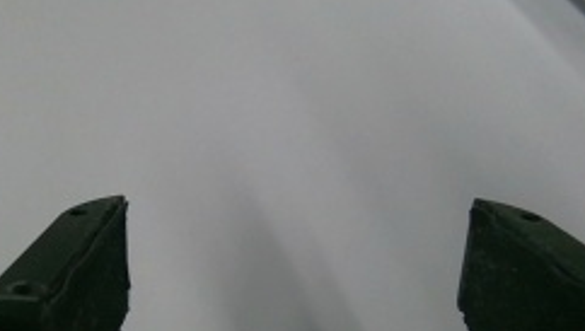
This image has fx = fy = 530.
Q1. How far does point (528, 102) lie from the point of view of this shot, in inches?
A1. 6.8 in from the camera.

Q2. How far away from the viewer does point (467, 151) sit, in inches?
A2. It's about 6.6 in away.

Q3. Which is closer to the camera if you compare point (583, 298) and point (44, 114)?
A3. Point (583, 298) sits closer.

